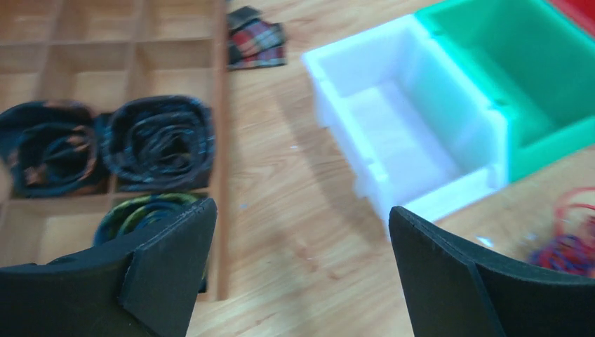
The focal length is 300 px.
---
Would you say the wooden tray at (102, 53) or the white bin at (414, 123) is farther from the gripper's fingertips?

The wooden tray

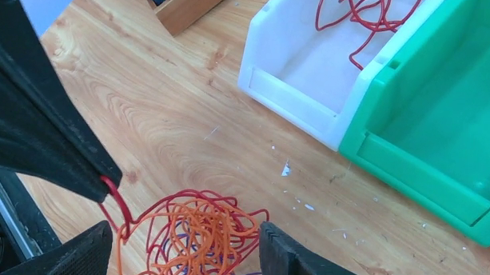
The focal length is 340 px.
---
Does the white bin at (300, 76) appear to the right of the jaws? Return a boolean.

True

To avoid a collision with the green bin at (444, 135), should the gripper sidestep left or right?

Left

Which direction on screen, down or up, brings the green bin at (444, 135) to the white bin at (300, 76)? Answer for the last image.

Up

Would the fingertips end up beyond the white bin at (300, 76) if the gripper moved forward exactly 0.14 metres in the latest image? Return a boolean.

False

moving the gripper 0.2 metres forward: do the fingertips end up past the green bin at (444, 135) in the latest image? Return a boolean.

True

